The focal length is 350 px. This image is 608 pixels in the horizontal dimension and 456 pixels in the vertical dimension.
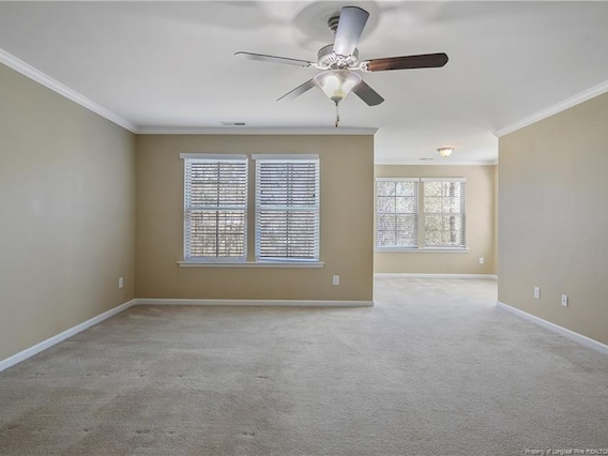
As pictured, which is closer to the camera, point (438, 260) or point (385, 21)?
point (385, 21)

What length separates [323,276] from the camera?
507cm

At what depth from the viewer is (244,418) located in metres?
2.17

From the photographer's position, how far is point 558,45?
2.60m

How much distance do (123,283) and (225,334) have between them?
6.29 feet

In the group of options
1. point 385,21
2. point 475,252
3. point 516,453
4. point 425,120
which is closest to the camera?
point 516,453

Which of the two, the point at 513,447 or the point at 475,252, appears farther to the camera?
the point at 475,252

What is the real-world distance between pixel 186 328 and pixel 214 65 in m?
2.73

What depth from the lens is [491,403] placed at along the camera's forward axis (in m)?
2.38

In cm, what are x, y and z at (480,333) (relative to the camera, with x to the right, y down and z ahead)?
(192, 115, 390)

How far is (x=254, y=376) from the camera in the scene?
275 cm

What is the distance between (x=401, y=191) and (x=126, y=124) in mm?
5561

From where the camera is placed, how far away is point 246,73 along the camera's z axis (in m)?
3.08

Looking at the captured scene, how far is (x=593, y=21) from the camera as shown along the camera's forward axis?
229 cm

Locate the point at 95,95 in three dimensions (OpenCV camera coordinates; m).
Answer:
(-2.19, -1.39, 3.68)

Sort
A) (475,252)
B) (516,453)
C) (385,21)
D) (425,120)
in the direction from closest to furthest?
1. (516,453)
2. (385,21)
3. (425,120)
4. (475,252)

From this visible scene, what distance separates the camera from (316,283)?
200 inches

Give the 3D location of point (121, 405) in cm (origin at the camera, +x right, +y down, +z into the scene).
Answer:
(-119, 116, 228)

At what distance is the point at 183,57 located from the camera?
278 centimetres

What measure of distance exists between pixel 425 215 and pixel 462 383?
218 inches

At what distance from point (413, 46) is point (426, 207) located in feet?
18.4

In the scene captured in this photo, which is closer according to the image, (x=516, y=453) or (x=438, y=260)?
(x=516, y=453)

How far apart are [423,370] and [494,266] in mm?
5818
